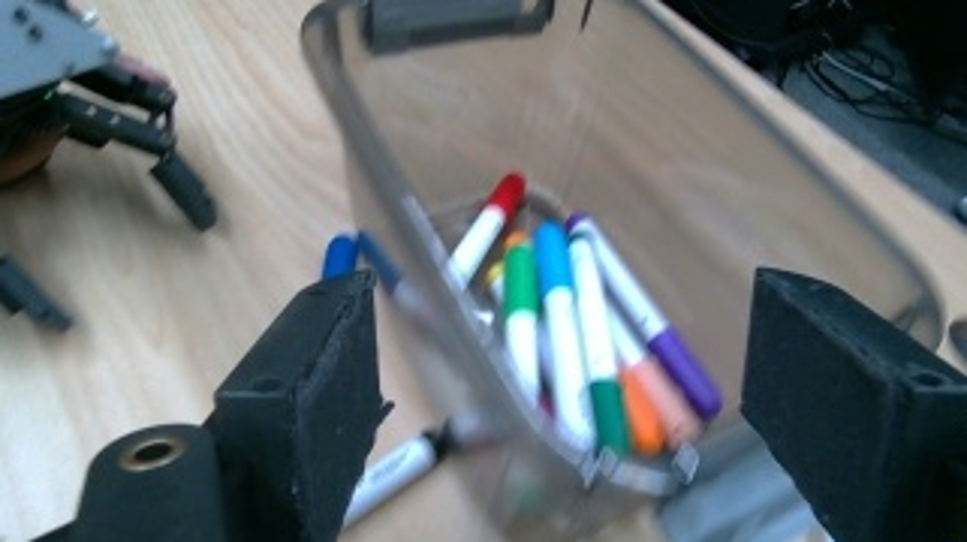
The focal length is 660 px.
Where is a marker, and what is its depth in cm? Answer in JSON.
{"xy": [652, 326], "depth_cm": 33.0}
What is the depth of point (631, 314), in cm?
33.8
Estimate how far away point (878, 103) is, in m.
1.770
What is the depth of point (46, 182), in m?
0.348
